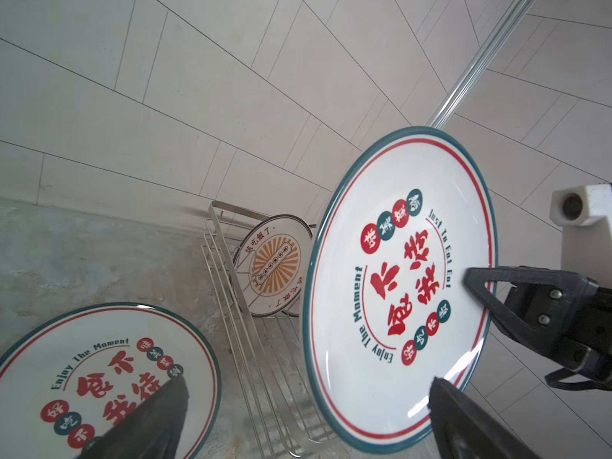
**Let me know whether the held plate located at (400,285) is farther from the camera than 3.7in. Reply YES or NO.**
YES.

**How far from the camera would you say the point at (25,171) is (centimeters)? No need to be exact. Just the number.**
39

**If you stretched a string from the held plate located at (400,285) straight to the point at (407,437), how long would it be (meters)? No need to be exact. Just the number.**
0.10

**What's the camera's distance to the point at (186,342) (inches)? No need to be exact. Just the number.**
13

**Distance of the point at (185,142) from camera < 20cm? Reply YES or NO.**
NO.

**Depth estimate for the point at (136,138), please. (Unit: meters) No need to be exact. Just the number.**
0.45

